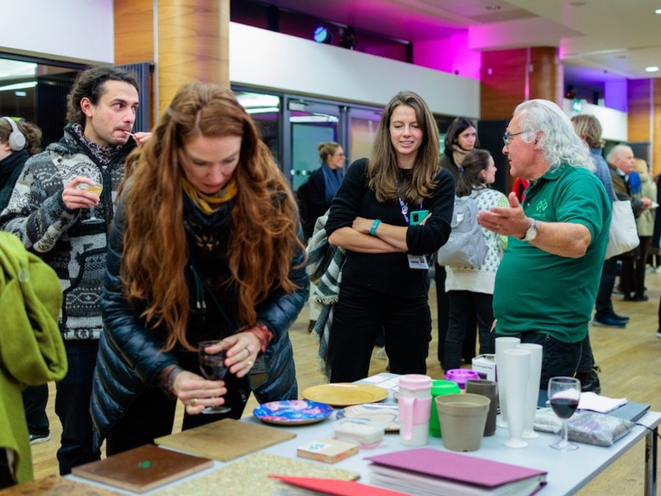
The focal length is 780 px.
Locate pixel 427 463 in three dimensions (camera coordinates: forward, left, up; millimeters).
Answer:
(1378, -172, -381)

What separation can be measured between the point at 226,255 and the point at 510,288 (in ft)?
3.35

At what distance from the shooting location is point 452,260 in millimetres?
4453

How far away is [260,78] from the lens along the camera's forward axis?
293 inches

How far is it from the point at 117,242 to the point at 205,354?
1.25 feet

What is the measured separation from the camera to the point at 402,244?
9.27 feet

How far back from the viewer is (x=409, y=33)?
1125cm

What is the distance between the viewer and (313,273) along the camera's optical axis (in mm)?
3638

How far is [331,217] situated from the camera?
2.99 m

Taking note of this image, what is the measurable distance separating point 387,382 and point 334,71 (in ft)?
21.9

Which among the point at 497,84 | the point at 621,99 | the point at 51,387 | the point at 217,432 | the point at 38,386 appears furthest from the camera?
the point at 621,99

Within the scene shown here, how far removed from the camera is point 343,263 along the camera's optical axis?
323 centimetres

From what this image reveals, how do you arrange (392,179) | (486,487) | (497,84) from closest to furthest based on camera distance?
(486,487) < (392,179) < (497,84)

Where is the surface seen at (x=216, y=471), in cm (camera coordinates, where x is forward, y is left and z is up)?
(149, 22, -42)

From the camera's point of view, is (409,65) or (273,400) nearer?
(273,400)

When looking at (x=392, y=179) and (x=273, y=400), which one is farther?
(x=392, y=179)

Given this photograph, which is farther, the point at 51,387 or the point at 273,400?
the point at 51,387

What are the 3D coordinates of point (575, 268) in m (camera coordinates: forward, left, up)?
(2.36, -0.75, -0.06)

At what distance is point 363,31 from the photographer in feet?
35.0

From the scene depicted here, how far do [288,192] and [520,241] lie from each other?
0.88 meters

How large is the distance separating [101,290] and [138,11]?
14.4 feet

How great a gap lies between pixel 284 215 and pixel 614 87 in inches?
598

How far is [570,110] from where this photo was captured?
1275cm
